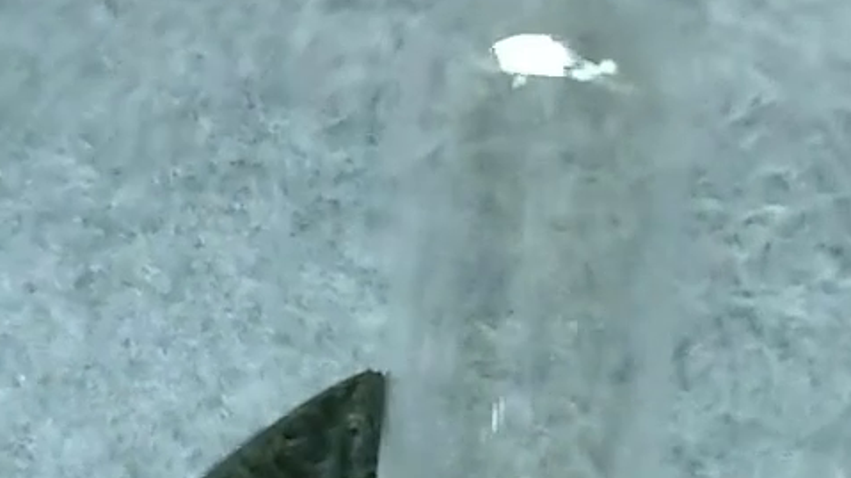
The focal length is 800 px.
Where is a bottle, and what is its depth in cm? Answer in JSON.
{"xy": [535, 159], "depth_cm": 13.9}
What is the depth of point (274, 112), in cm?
14.4
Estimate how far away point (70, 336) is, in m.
0.17
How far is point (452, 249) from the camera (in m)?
0.15
